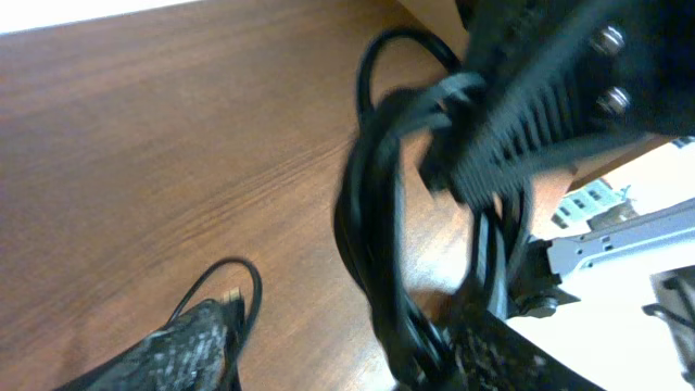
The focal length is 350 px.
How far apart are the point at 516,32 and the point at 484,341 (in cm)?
9.0

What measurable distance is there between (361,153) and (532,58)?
5.7 cm

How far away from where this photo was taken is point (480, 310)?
8.7 centimetres

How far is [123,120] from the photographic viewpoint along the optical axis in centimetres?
50.3

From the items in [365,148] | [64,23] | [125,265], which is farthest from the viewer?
[64,23]

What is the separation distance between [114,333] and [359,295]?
0.298 meters

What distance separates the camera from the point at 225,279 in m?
0.448

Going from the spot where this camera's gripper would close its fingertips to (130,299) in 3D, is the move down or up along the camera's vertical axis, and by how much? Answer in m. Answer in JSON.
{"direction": "down", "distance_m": 0.084}

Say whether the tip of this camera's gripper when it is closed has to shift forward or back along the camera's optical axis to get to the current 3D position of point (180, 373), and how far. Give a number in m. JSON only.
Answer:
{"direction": "back", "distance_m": 0.026}

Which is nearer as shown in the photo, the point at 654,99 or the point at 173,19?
the point at 654,99

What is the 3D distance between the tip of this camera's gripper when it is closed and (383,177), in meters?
0.042

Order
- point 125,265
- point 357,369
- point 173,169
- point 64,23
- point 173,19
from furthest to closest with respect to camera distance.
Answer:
point 173,19 → point 64,23 → point 173,169 → point 357,369 → point 125,265

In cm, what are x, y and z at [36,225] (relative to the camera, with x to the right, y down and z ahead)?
(-35.7, 3.3, 39.9)

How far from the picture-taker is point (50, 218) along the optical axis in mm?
407

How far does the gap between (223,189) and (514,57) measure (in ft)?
1.526

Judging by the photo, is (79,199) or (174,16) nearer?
(79,199)

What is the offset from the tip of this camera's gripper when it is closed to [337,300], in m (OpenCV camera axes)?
(-0.014, 0.111, 0.394)

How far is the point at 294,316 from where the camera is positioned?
1.500 feet

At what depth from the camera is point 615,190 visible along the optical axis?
1.939m

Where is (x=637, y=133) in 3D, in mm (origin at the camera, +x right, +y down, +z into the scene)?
(100, -22, 120)

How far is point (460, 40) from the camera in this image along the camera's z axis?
947 millimetres

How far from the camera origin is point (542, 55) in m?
0.101

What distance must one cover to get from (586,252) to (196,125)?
1.825 feet

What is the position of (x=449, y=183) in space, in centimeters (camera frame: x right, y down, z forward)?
(3.2, -0.4, 11.1)

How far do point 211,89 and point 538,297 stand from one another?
22.78 inches

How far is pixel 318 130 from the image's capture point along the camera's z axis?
0.633m

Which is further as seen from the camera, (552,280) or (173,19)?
(173,19)
